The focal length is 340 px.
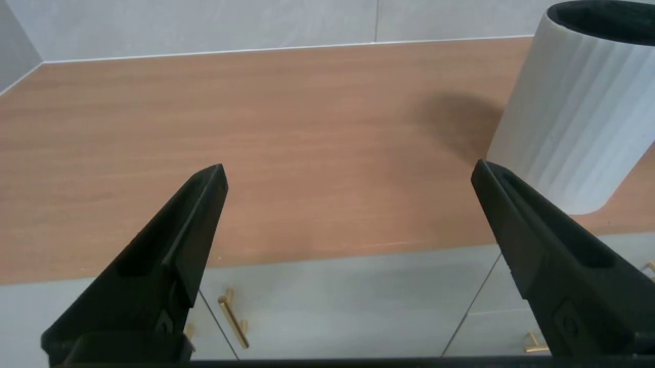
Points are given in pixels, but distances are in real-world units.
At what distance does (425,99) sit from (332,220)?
0.329m

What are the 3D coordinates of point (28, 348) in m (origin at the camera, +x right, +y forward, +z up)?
(-0.417, 0.460, -0.224)

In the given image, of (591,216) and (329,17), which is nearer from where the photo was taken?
(591,216)

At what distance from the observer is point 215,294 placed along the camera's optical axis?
0.402 m

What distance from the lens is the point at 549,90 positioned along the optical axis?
1.119 ft

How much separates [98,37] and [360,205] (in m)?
0.726

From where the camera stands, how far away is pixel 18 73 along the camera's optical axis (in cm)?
69.4

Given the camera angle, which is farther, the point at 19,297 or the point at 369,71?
the point at 369,71

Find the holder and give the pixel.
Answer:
(577, 102)

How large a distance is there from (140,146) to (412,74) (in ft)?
1.700

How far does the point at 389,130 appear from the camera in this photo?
0.528m

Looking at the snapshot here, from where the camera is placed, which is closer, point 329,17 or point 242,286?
point 242,286

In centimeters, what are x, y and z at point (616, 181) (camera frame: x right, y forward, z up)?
(32.0, 36.3, 0.7)

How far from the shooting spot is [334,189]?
43.4 centimetres

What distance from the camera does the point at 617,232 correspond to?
1.276 feet

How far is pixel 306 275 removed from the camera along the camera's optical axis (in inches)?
15.26

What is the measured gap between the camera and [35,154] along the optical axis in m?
0.503

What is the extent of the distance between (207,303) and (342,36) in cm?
65.0
